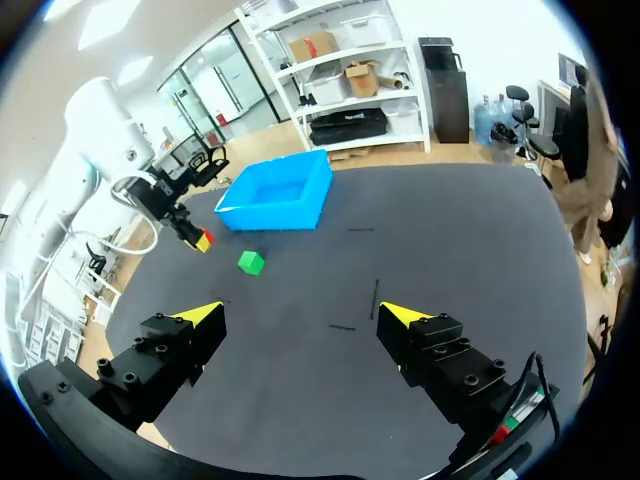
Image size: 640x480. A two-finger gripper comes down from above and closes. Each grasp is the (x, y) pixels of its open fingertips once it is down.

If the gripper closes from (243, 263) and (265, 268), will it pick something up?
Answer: Yes

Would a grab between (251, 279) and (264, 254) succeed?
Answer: Yes

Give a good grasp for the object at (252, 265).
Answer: [[247, 283], [262, 249]]

